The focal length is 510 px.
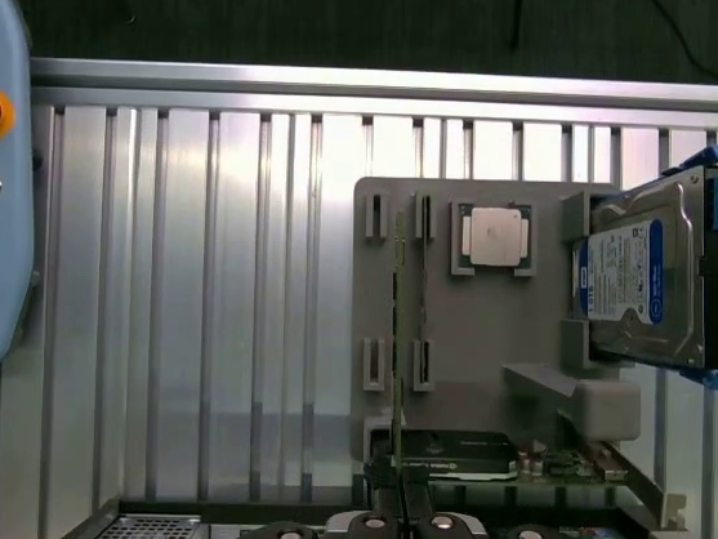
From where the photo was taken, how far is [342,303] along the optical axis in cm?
39.0

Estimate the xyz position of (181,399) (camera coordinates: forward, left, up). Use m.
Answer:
(0.388, 0.136, -0.099)

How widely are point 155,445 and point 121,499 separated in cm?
4.7

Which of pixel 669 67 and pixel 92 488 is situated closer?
pixel 92 488

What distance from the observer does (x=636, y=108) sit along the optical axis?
41.1 centimetres

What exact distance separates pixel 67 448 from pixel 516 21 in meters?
1.304

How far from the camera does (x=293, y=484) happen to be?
0.383 meters

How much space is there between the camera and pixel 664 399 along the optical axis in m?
0.393

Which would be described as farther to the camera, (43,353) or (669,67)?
(669,67)

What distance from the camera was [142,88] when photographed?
1.344 feet

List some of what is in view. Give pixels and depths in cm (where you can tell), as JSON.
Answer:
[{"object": "ram", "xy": [400, 388]}, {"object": "holder", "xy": [478, 348], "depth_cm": 38.2}]

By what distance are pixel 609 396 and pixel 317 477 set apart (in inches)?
9.02

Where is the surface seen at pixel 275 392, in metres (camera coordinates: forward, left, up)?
(0.388, 0.064, -0.095)

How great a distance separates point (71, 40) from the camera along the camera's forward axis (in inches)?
49.88

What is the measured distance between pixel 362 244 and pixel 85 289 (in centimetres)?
21.5

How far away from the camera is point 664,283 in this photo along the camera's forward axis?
10.53 inches

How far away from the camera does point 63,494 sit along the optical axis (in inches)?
14.99

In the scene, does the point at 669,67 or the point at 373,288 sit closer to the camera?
the point at 373,288
